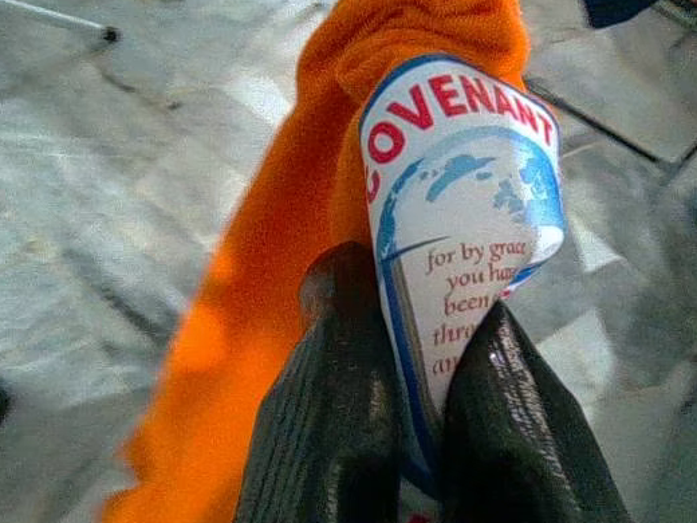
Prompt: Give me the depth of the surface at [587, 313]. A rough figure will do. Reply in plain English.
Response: In this image, the depth of the surface at [587, 313] is roughly 38in.

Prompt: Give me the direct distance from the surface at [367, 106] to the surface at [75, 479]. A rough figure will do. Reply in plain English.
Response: Measured point to point, the surface at [367, 106] and the surface at [75, 479] are 29in apart.

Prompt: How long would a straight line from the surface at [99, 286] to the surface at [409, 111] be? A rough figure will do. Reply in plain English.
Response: Going straight from the surface at [99, 286] to the surface at [409, 111] covers 32in.

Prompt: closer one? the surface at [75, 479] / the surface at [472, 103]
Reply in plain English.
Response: The surface at [75, 479] and the surface at [472, 103] differ in depth, and the closer of them is the surface at [472, 103].

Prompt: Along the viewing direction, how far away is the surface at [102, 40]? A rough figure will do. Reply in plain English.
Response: From the lens, the surface at [102, 40] is about 40in away.

